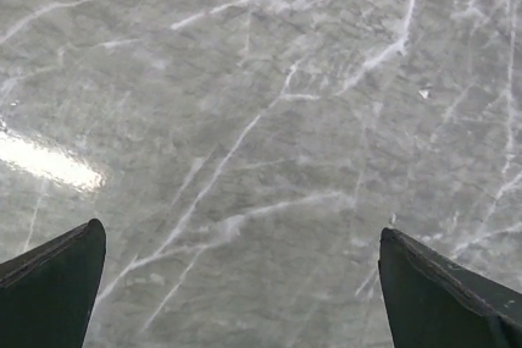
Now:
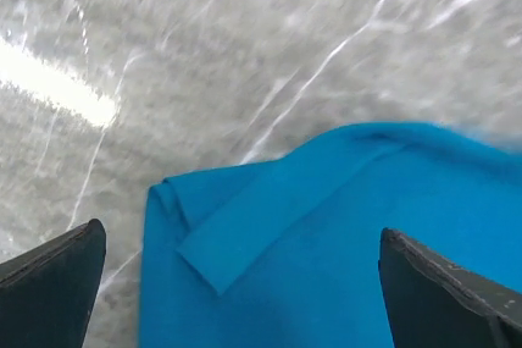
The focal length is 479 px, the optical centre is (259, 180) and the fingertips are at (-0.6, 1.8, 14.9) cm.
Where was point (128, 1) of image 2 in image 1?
[47, 108]
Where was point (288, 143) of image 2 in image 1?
[212, 217]
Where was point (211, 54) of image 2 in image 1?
[130, 144]
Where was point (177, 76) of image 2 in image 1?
[98, 168]
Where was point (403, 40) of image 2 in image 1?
[315, 108]
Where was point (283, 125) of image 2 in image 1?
[205, 200]
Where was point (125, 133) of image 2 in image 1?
[52, 226]
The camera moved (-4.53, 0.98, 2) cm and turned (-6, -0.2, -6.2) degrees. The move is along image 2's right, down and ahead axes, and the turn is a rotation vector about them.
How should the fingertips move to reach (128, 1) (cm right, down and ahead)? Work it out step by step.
In image 1: (47, 108)
Lens distortion: small
Without the rotation = (47, 108) rotated by (6, 0.2, 6.2) degrees = (56, 33)
Shift in x = 56 − 128 = -72 px
Pixels from centre = 56 − 259 = -203 px
Depth = (focal length × move right − pixels from centre × move ahead) / shift = (479 × (-4.53) − (-203) × 2) / (-72) = (-2169.87 − (-406)) / (-72) = -1763.87 / (-72) = 24.5 cm
Right of the camera = (x − centre x) × depth / focal length = (128 − 259) × 24.5 / 479 = -6.7 cm
Down from the camera = (y − centre y) × depth / focal length = (1 − 180) × 24.5 / 479 = -9.2 cm
From the fingertips = (right, down, depth) − fingertips = (-6.7, -9.2, 24.5) − (-0.6, 1.8, 14.9) = (-6.1, -11.0, 9.6) cm
Would closing now pinch that exact spot? no
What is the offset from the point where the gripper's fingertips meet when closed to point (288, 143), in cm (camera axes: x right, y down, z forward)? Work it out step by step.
In image 1: (212, 217)
Lens distortion: small
Without the rotation = (212, 217) rotated by (6, 0.2, 6.2) degrees = (213, 162)
Shift in x = 213 − 288 = -75 px
Pixels from centre = 213 − 259 = -46 px
Depth = (focal length × move right − pixels from centre × move ahead) / shift = (479 × (-4.53) − (-46) × 2) / (-75) = (-2169.87 − (-92)) / (-75) = -2077.87 / (-75) = 27.7 cm
Right of the camera = (x − centre x) × depth / focal length = (288 − 259) × 27.7 / 479 = 1.7 cm
Down from the camera = (y − centre y) × depth / focal length = (143 − 180) × 27.7 / 479 = -2.1 cm
From the fingertips = (right, down, depth) − fingertips = (1.7, -2.1, 27.7) − (-0.6, 1.8, 14.9) = (2.3, -3.9, 12.8) cm
Would closing now pinch that exact spot? no
